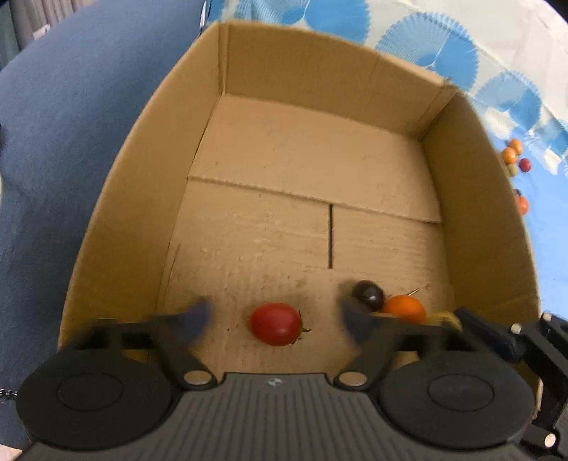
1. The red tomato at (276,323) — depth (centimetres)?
16.3 centimetres
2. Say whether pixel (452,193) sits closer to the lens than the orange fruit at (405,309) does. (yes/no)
no
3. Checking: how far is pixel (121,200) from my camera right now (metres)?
0.119 metres
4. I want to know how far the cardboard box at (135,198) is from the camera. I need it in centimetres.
13.4 centimetres
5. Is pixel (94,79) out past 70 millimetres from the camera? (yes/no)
yes
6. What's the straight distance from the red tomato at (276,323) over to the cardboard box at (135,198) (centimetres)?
11.5 centimetres
